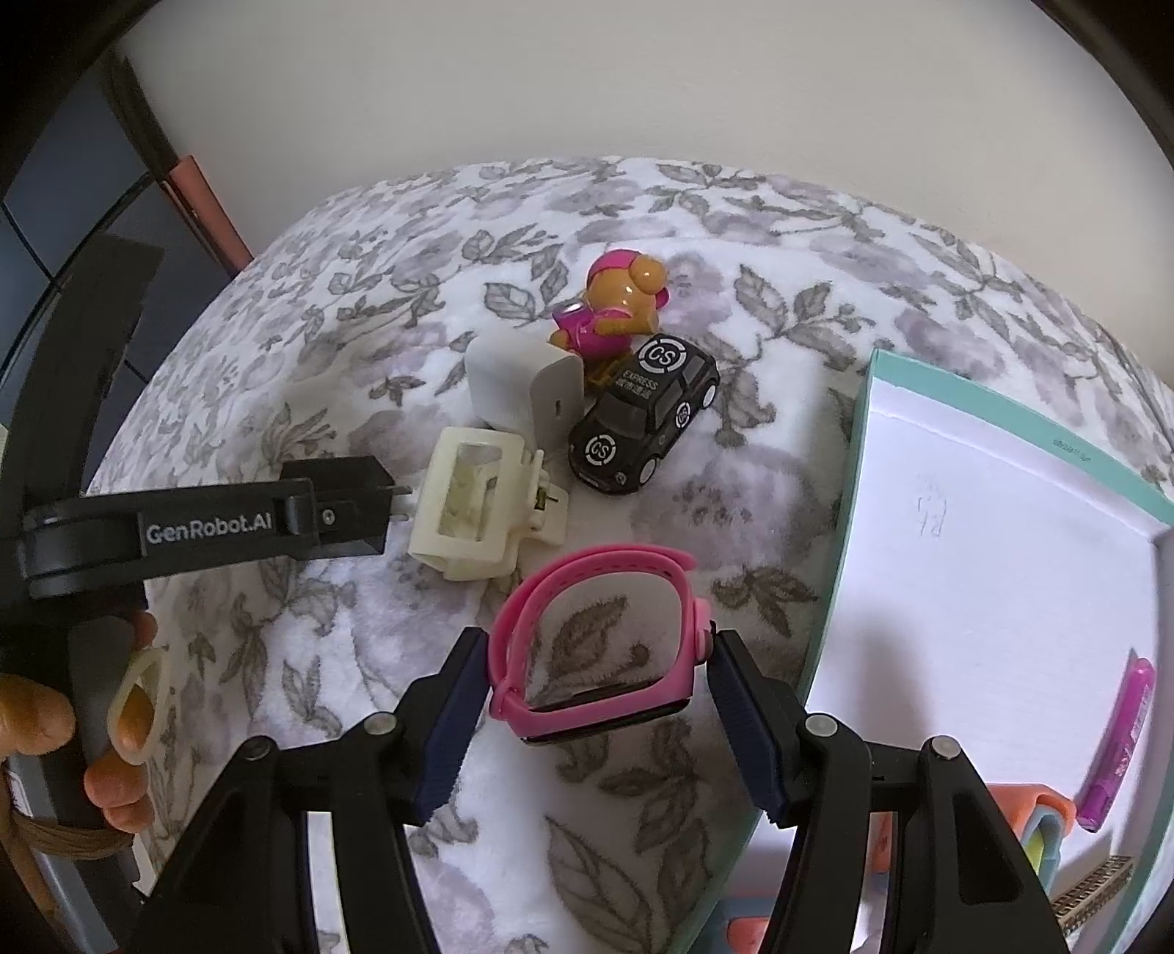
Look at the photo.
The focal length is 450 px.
Question: For the black toy car and the pink watch to be equally far from the camera by moving only the pink watch, should the pink watch go away from the camera or toward the camera?
Answer: Away from the camera

Question: If the camera faces along -z, as in OpenGL, which would have the larger z coordinate, the pink watch or the black toy car?
Answer: The pink watch

